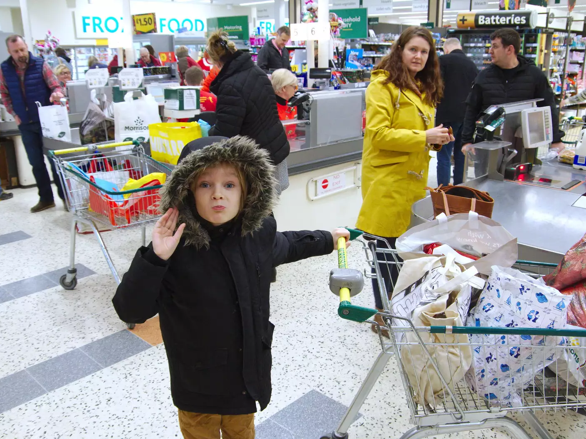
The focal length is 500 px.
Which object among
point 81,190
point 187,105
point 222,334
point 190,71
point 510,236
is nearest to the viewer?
point 222,334

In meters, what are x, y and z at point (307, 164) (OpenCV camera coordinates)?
(0.11, -0.41, 3.81)

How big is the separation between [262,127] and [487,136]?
1.34 metres

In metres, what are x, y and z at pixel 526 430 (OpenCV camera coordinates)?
(0.94, 0.85, 2.01)

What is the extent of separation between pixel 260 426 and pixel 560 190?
1990mm

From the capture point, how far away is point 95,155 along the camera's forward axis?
3.64 m

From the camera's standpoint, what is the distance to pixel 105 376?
2.42 m

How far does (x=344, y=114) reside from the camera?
13.4ft

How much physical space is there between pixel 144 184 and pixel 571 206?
2.22 meters

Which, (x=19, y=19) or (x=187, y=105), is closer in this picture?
(x=187, y=105)

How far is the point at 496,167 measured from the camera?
2.93m

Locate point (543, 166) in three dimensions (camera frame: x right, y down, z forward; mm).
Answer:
(1638, -346, 3287)

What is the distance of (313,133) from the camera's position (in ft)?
12.8

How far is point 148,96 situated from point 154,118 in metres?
0.19

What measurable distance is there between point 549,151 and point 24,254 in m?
4.05

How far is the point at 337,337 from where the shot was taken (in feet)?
8.93

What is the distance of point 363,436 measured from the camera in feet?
6.59

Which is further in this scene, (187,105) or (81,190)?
(187,105)

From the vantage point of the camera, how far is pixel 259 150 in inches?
53.3

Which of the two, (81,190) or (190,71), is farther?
(190,71)

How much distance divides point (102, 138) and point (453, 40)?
151 inches

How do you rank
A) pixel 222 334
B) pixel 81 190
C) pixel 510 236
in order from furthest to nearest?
pixel 81 190 > pixel 510 236 > pixel 222 334

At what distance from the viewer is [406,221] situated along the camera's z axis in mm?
2631
